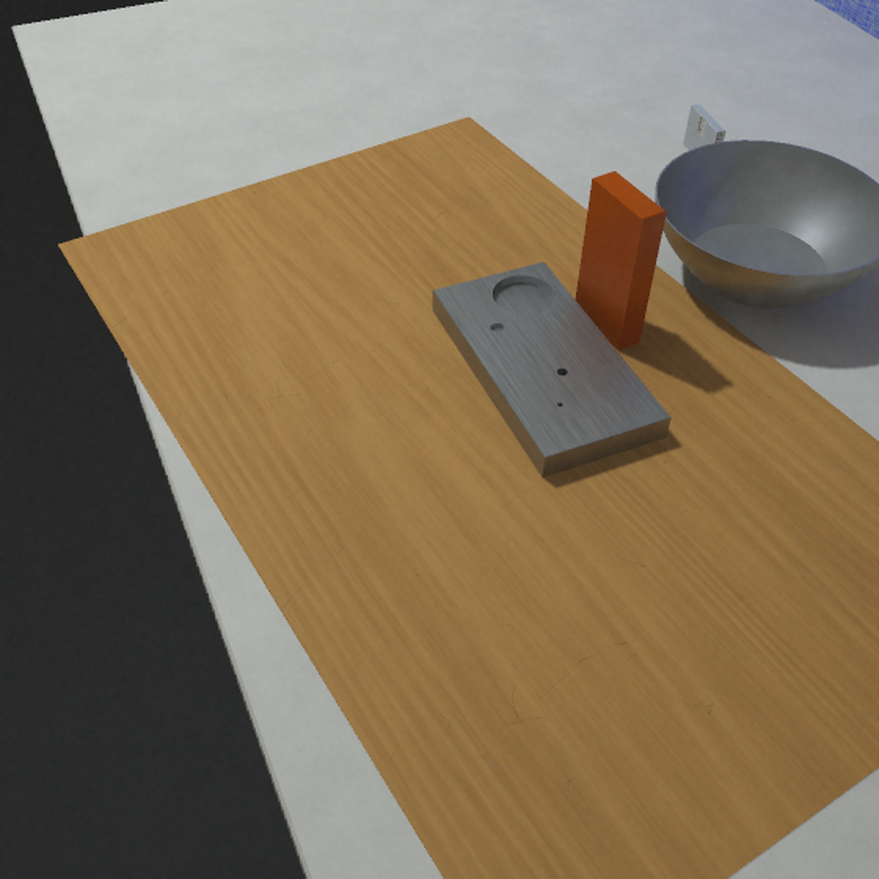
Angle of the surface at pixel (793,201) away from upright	38 deg
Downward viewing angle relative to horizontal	47 deg
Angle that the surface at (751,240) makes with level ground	0 deg
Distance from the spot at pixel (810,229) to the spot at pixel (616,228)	238 mm
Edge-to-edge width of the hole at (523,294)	49 mm
